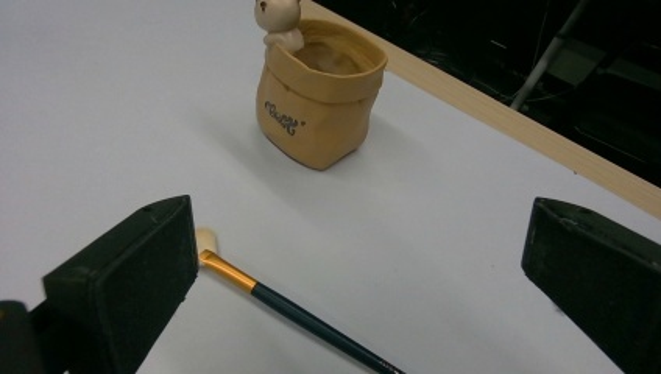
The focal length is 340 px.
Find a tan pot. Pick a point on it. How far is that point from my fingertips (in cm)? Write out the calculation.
Where the fingertips would meet: pixel (356, 206), depth: about 11.2 cm
Tan pot: pixel (320, 81), depth: about 19.1 cm
Forward = object depth - fingertip depth = 19.1 - 11.2 = 7.9 cm
Right of the fingertips: about -1.4 cm
Down from the fingertips: about -6.5 cm
Distance = sqrt(forward^2 + right^2 + down^2) = sqrt(7.9^2 + (-1.4)^2 + (-6.5)^2) = 10.3 cm
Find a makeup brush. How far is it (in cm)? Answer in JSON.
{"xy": [281, 304], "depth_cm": 16.8}
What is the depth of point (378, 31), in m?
1.623
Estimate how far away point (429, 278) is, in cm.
19.8
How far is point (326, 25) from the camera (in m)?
0.235
